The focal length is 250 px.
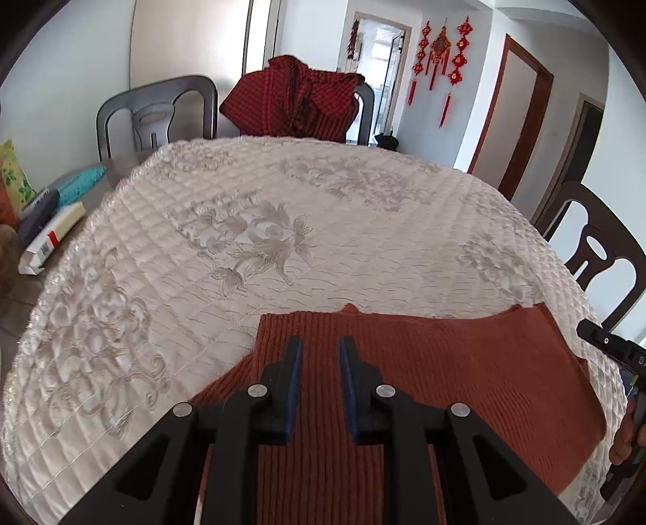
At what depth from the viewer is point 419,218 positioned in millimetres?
295

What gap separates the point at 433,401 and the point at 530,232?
1.476 ft

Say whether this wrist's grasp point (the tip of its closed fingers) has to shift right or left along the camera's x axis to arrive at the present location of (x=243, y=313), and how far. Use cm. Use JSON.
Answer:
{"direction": "left", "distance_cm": 5.4}

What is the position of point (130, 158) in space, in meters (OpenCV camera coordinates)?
(-0.432, -0.273, 0.399)

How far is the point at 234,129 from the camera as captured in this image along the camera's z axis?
2.176 ft

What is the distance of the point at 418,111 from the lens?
2.24m

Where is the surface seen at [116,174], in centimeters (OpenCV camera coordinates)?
(-39.9, -20.3, 33.7)

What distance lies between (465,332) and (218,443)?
7.11 inches

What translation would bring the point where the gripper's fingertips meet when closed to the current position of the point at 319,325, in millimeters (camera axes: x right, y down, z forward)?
(0, -5, 22)

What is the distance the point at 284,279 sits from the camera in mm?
201

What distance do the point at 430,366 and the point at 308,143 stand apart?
46.9 cm

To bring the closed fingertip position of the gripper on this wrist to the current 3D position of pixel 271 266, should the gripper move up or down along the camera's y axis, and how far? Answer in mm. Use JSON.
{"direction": "up", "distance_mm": 45}

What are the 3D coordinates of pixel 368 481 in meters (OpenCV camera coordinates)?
(0.023, 0.095, 0.086)

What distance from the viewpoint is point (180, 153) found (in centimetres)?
38.7

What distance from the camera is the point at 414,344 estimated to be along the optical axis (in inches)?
5.96

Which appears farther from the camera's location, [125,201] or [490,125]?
[490,125]

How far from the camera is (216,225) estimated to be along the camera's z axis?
240 millimetres

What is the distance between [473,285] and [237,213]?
263mm

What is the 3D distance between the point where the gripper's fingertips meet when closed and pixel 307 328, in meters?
0.02

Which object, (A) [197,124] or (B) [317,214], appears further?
(A) [197,124]

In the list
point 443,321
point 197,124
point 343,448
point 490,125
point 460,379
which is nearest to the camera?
point 343,448

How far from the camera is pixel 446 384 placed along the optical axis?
13.1 cm

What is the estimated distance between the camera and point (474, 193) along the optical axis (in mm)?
421

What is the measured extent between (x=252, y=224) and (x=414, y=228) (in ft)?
0.61

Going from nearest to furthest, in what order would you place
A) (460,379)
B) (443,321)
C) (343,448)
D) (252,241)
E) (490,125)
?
(343,448)
(460,379)
(443,321)
(252,241)
(490,125)

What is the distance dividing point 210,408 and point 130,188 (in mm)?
377

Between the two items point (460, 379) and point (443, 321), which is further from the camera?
point (443, 321)
